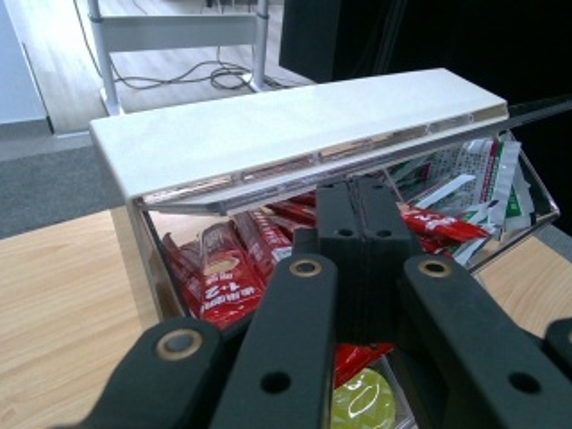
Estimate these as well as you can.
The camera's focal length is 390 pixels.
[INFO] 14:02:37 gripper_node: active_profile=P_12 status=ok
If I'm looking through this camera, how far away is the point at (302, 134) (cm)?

20.5 centimeters

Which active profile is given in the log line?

The active profile is P_12.

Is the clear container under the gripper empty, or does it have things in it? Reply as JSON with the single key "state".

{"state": "has things in it"}

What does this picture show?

A dark gripper is positioned over a clear container with a white top, holding red packets and other small packaged items, on a light wooden surface.

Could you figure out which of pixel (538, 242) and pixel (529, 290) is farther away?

pixel (538, 242)

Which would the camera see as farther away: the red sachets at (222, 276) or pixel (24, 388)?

pixel (24, 388)

